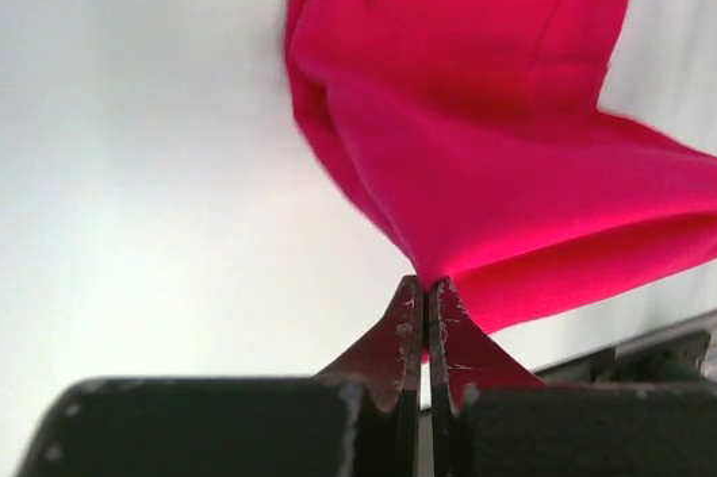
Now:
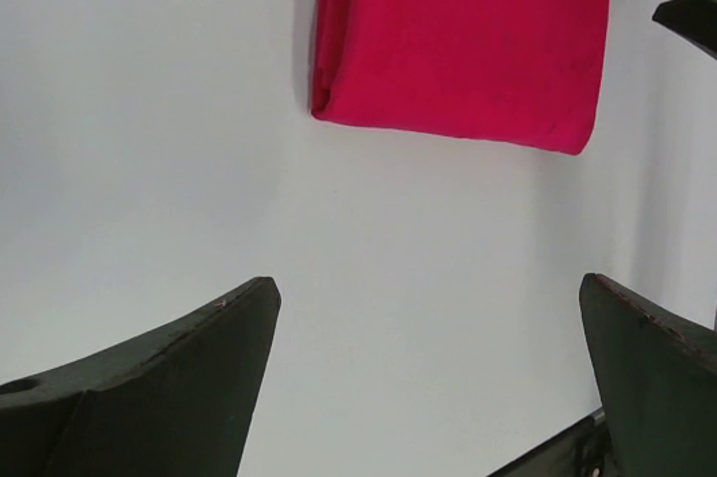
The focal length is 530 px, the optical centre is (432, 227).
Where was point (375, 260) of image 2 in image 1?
hidden
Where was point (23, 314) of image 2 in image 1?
out of view
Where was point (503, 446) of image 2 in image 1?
hidden
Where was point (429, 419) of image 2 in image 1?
hidden
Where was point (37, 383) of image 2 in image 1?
on the gripper
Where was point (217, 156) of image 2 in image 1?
[173, 17]
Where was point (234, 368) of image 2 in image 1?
on the gripper
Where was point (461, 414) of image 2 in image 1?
hidden
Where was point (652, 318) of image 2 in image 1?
on the gripper
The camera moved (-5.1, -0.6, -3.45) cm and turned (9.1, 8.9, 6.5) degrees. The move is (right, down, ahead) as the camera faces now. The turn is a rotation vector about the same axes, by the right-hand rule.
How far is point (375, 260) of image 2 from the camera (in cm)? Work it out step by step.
In image 1: hidden, so can't triangulate
Estimated depth: about 32.2 cm
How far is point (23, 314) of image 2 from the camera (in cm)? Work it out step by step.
In image 1: out of view, so can't triangulate
Estimated depth: about 20.7 cm
